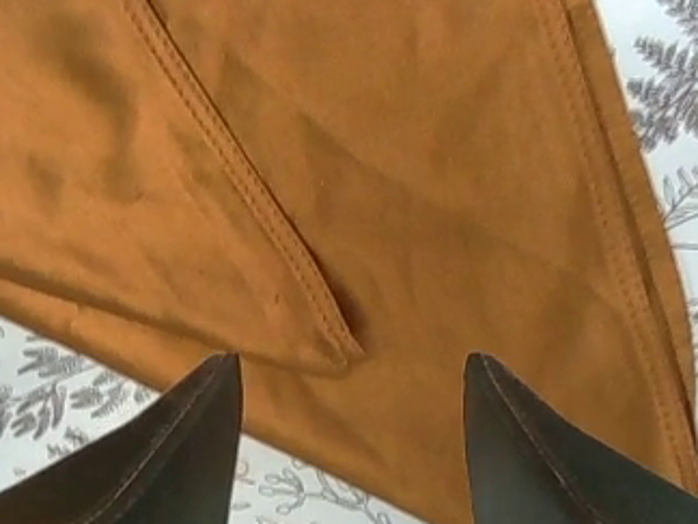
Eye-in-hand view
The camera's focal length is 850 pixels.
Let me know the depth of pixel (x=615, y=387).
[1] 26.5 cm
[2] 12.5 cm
[1]
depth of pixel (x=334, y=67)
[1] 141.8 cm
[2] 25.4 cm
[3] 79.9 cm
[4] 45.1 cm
[2]
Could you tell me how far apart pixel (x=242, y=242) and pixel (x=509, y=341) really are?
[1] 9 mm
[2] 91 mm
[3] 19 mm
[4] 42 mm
[2]
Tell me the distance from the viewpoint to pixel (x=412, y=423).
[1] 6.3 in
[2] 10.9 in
[2]
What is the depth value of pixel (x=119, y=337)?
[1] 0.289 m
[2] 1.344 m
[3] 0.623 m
[1]
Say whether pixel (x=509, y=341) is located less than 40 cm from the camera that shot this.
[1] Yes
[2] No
[1]
